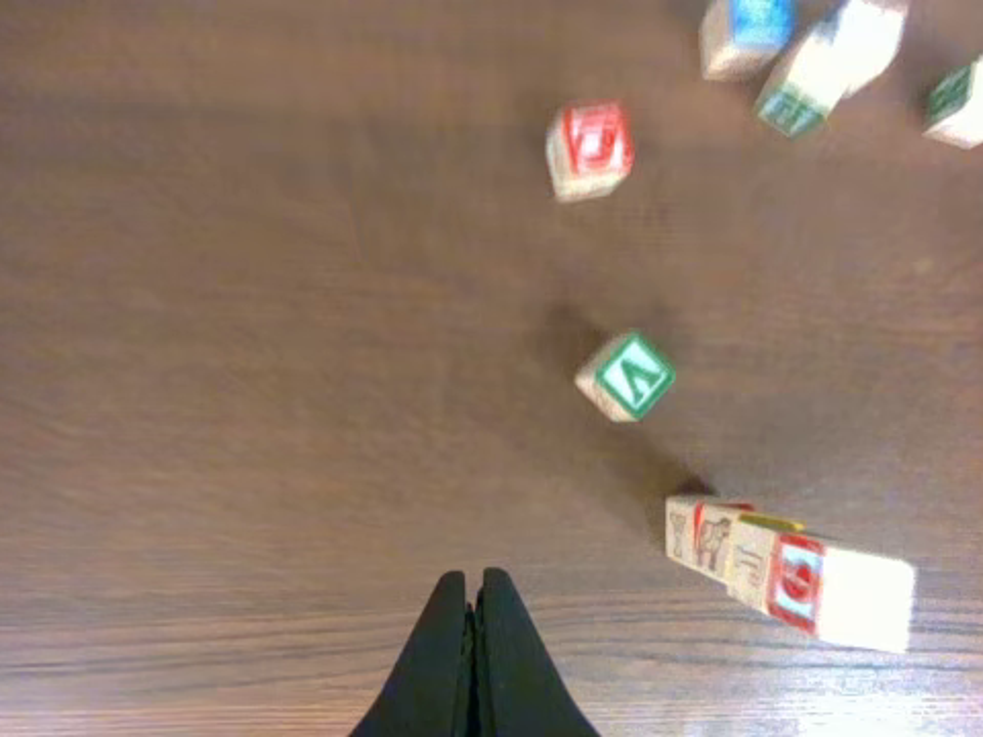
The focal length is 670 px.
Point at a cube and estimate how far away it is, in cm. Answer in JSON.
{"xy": [590, 146], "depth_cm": 30.9}
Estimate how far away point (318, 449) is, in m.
0.310
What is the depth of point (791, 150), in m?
0.357
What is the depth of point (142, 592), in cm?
29.5
